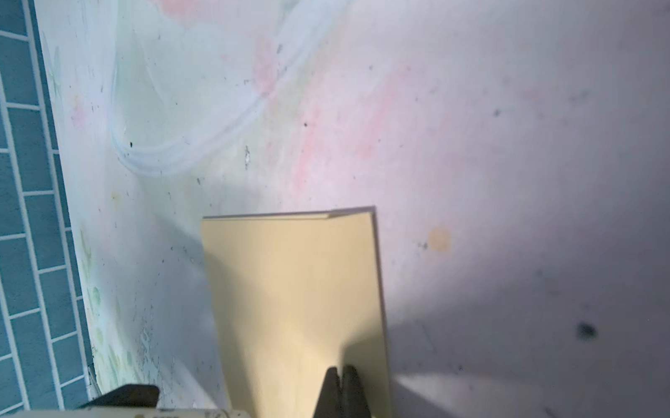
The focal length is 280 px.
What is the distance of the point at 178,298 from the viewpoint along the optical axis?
194 mm

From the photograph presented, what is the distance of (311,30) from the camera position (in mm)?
92

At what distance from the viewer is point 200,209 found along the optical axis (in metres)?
0.156

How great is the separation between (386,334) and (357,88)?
2.73 inches

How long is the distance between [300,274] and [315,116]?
5.4cm

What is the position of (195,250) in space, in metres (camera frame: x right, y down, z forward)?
(-0.082, 0.024, 0.166)

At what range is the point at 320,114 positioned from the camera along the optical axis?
0.305ft

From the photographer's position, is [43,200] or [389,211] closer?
[389,211]

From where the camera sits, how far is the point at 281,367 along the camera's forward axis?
121 millimetres

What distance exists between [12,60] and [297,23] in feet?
1.957

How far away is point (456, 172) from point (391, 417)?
7.3 cm

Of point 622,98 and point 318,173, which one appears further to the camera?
point 318,173

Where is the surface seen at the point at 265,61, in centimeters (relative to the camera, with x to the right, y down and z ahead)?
(-2.6, -5.1, 10.8)

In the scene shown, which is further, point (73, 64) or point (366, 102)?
point (73, 64)

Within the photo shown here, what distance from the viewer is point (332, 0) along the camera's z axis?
85 millimetres

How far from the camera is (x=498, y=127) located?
61mm

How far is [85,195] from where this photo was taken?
35.2 cm

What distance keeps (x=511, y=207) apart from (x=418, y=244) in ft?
0.077

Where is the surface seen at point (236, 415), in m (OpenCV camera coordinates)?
(-0.048, 0.095, 0.136)

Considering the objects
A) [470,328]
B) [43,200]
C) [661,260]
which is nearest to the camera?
[661,260]

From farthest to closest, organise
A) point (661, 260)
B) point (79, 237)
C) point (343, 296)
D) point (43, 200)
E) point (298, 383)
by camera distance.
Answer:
point (43, 200) → point (79, 237) → point (298, 383) → point (343, 296) → point (661, 260)

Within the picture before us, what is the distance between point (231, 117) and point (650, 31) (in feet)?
0.412

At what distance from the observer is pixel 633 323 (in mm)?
50
